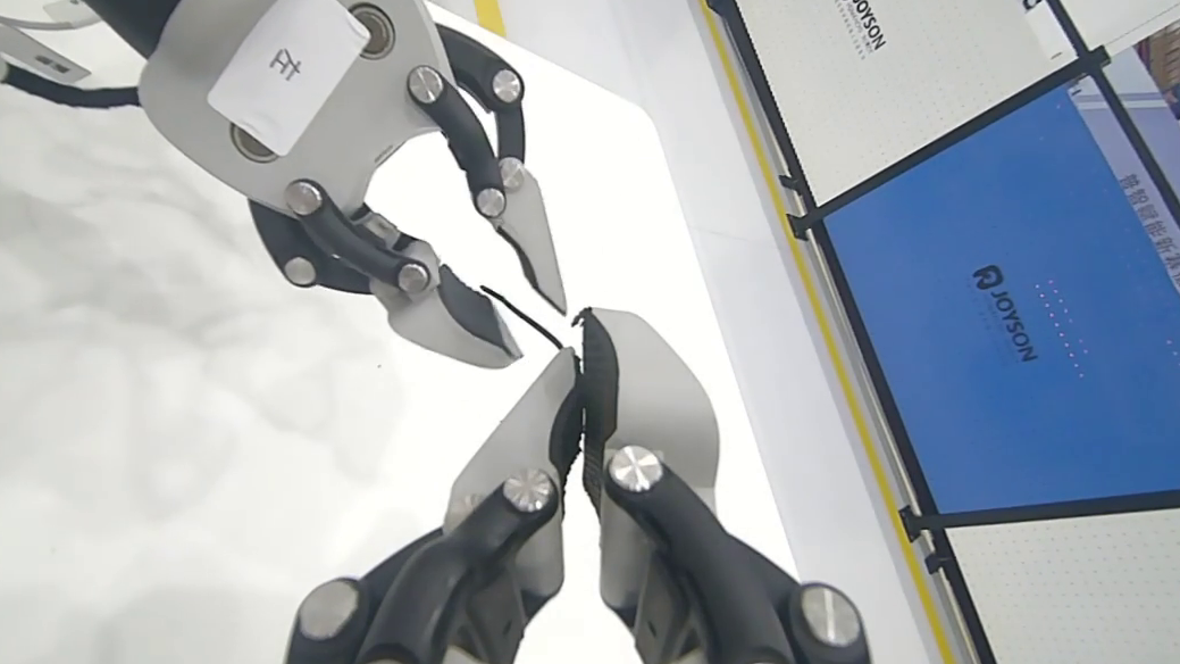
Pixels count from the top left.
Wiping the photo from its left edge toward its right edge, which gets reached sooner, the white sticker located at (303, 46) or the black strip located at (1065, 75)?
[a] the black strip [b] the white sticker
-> b
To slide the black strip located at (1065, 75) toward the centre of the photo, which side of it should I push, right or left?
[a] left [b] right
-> b
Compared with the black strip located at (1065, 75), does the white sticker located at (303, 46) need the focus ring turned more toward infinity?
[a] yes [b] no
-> b
